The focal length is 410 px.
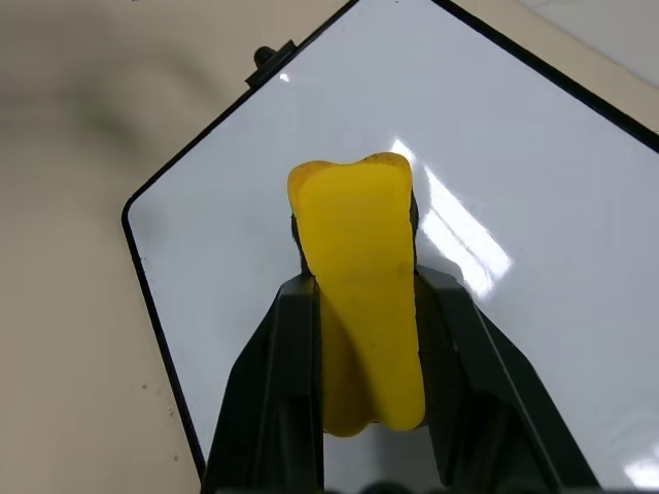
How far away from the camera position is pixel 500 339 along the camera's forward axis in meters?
0.070

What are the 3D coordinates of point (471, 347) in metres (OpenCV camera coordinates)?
(0.024, 0.017, 0.067)

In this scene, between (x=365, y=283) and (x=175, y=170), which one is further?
(x=175, y=170)

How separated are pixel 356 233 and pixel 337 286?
1.3 centimetres

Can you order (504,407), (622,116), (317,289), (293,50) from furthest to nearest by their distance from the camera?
(293,50) → (622,116) → (317,289) → (504,407)

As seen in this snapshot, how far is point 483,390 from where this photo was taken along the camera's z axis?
6.2cm

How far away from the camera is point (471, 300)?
0.077 meters

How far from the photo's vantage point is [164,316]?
195mm

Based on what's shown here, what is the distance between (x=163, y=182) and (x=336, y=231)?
6.08 inches

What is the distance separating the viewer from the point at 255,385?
66mm

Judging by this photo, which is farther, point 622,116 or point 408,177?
point 622,116

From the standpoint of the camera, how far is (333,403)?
86 millimetres

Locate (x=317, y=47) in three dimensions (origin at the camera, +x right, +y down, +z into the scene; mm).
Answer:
(-3, -98, 199)

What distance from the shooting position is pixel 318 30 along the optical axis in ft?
0.664

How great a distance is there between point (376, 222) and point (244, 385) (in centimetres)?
4.6

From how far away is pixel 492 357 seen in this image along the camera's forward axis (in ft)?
0.218

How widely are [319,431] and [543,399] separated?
0.036 m

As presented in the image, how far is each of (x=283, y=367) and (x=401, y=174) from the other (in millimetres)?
54

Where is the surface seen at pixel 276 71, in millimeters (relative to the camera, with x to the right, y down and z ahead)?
(-24, -88, 204)

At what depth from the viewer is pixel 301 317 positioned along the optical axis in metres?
0.076

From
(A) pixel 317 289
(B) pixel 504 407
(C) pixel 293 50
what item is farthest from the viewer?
(C) pixel 293 50

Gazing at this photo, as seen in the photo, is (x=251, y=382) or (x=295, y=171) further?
(x=295, y=171)
